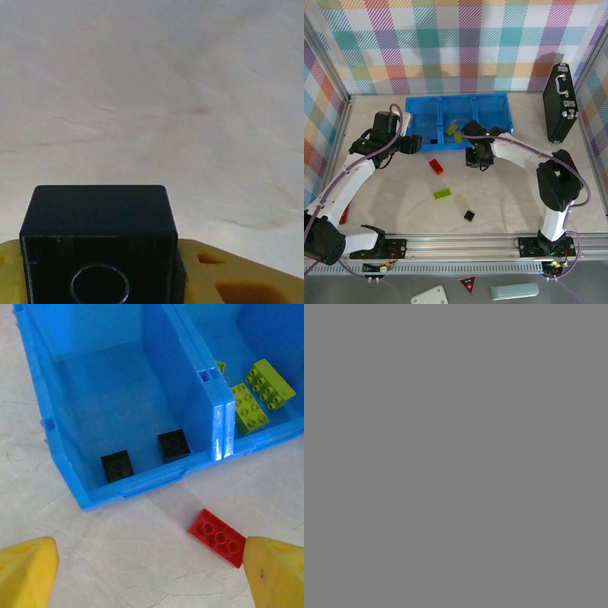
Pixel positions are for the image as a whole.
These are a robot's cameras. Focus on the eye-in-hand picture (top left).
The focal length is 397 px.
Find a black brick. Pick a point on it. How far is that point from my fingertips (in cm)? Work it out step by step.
Where the fingertips would meet: at (102, 263), depth ≈ 9.3 cm
Black brick: at (99, 275), depth ≈ 7.9 cm
Forward = object depth − fingertip depth = 7.9 − 9.3 = -1.4 cm
Right of the fingertips ≈ -0.1 cm
Down from the fingertips ≈ -0.3 cm
Total distance = √(forward² + right² + down²) = √((-1.4)² + (-0.1)² + (-0.3)²) = 1.4 cm
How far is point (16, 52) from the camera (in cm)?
15.5
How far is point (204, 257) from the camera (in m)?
0.080
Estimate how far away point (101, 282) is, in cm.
8.0
